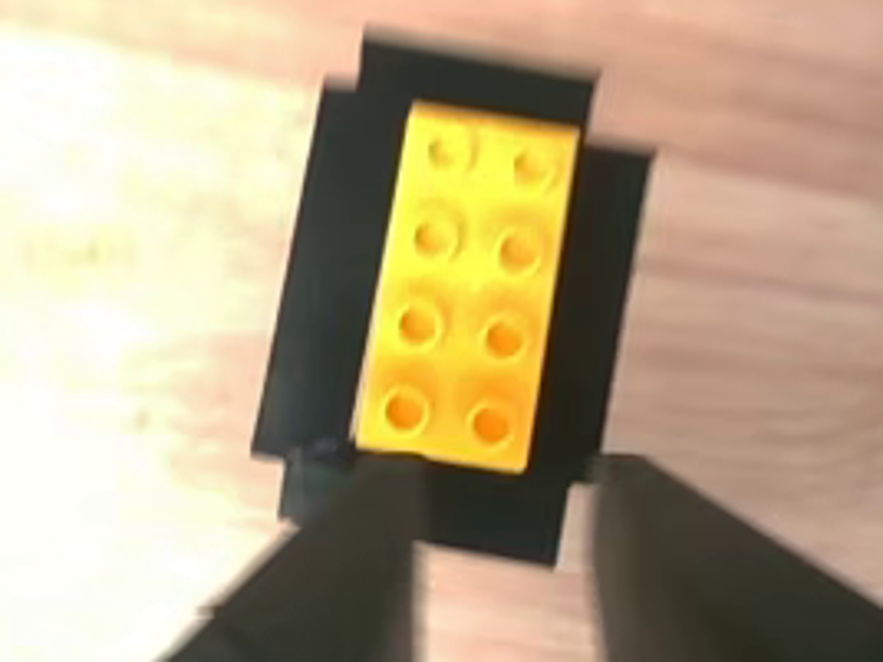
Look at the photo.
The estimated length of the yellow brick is 7 cm.
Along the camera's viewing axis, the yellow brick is 25 cm out.
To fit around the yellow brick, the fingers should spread 3 cm.
